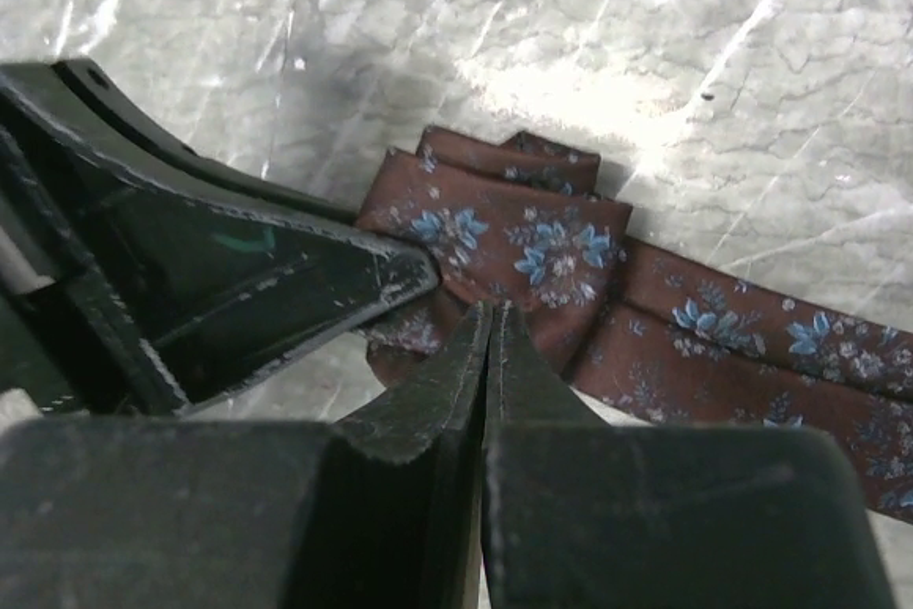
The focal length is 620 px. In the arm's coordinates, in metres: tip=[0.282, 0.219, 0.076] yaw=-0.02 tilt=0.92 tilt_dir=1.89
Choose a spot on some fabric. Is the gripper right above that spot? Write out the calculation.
Fabric: pixel (663, 337)
Spot straight below the gripper: (554, 298)
Offset right in the image ≈ 0.030 m
Offset up in the image ≈ -0.011 m
Image right, in the arm's axes = (cos(yaw), sin(yaw)) = (cos(-0.02), sin(-0.02)) = (1.000, -0.020)
Image up, in the arm's axes = (-sin(yaw), cos(yaw)) = (0.020, 1.000)
Move = offset right * image right + offset up * image up = 0.030 * (1.000, -0.020) + (-0.011) * (0.020, 1.000) = (0.030, -0.012) m
Target = tip + move = (0.282, 0.219) + (0.030, -0.012) = (0.312, 0.207) m
Distance to move = sqrt(0.030^2 + (-0.012)^2) = 0.032 m
Lined up (within 0.02 m)? 0.032 >= 0.02, so no
